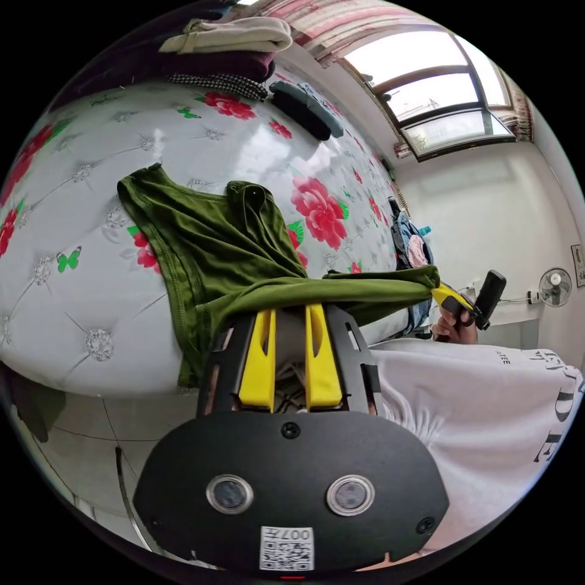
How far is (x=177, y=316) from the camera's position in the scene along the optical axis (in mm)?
162

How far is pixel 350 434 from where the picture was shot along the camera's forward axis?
1.74 inches

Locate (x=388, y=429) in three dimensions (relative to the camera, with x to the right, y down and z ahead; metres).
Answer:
(0.033, 0.047, 0.044)

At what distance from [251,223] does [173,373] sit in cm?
22.3

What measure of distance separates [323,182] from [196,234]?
40.7 cm

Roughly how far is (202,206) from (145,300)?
0.139 metres

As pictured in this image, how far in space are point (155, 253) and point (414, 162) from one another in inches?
106.72

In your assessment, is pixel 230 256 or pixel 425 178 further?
pixel 425 178

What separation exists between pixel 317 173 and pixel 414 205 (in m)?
1.952

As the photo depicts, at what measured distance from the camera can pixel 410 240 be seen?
93.7cm

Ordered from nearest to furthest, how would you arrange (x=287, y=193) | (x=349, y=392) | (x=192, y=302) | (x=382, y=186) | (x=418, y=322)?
1. (x=349, y=392)
2. (x=192, y=302)
3. (x=287, y=193)
4. (x=418, y=322)
5. (x=382, y=186)

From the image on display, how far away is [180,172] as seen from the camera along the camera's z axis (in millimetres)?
176

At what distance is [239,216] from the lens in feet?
0.742

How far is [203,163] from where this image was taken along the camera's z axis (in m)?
0.201

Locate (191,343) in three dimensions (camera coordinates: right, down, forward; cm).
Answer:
(-11.4, 5.1, 16.6)

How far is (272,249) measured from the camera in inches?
9.66

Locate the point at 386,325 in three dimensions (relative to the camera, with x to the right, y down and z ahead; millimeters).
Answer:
(343, 103, 574)

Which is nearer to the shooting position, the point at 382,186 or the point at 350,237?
the point at 350,237

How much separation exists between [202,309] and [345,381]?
16.9cm

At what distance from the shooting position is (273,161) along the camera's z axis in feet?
0.995

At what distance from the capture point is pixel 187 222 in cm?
17.6

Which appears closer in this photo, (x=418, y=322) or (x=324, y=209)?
(x=324, y=209)

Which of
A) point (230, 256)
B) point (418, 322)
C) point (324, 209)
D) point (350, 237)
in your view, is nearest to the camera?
point (230, 256)
